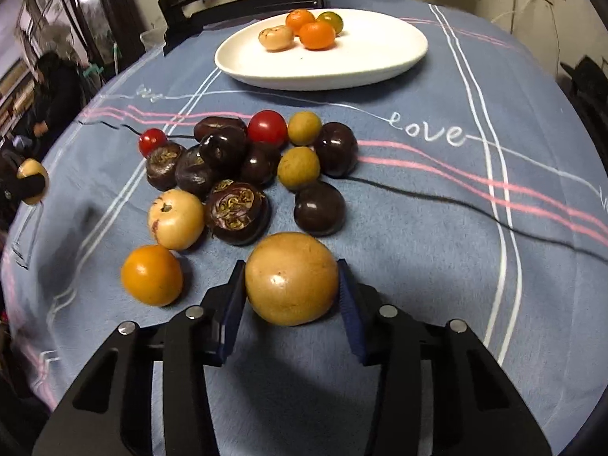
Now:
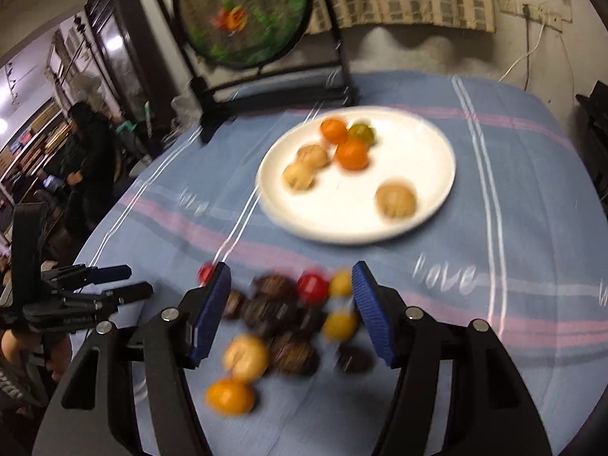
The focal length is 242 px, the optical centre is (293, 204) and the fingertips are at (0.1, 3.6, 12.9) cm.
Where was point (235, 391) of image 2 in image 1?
[151, 259]
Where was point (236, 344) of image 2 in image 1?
[164, 198]
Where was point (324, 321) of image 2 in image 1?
[278, 162]
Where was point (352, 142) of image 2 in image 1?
[318, 21]
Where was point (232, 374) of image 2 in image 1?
[154, 239]
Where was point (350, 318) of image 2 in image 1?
[311, 155]
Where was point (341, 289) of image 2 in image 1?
[300, 128]
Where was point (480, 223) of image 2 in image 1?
[460, 96]
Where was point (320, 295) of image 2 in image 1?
[275, 135]
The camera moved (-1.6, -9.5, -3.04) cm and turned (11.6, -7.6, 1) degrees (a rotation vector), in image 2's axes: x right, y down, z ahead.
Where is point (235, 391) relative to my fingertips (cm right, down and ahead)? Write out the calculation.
Match in image 1: (151, 259)
Lens distortion: too large to triangulate
Depth by eye ≈ 14.8 cm
Right of the camera ≈ -4.7 cm
Down from the camera ≈ 15.1 cm
From the fingertips = (right, down, depth) − fingertips = (-4.7, 15.1, 14.8) − (0.1, 3.6, 12.9) = (-4.8, 11.5, 1.9) cm
Between the fingers? no
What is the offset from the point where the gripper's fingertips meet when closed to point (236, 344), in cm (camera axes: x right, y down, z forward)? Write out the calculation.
Match in image 1: (164, 198)
Lens distortion: too large to triangulate
Depth by eye ≈ 18.1 cm
Right of the camera ≈ -4.9 cm
Down from the camera ≈ 12.2 cm
From the fingertips = (right, down, depth) − fingertips = (-4.9, 12.2, 18.1) − (0.1, 3.6, 12.9) = (-5.0, 8.6, 5.2) cm
Between the fingers? no
